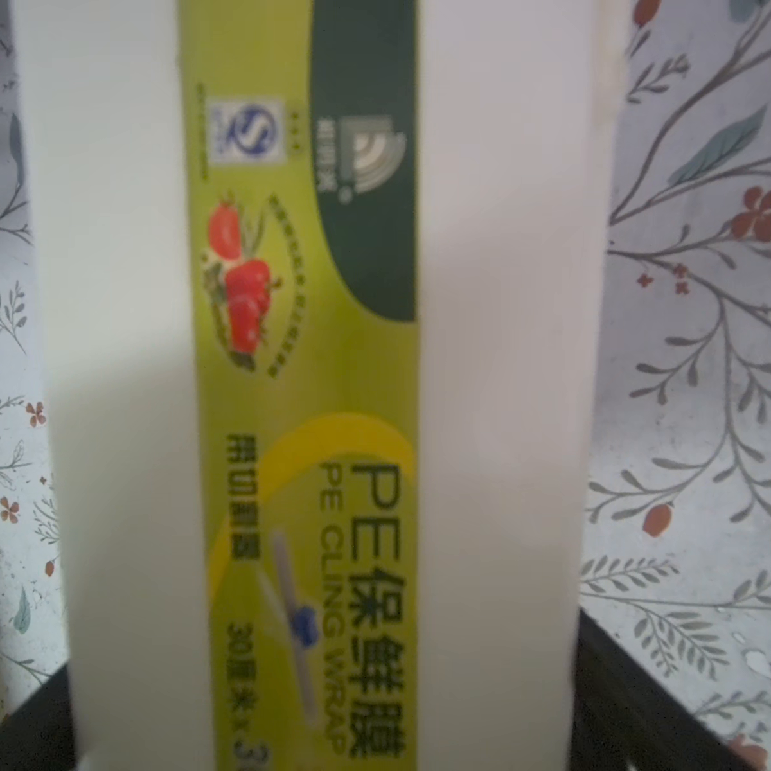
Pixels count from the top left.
sideways offset the yellow-green label vs gripper
In meters, please.
=> left: 0.008
What's the forward offset of the yellow-green label from the fingertips along the tool axis, in meters? Digits only.
=> 0.006
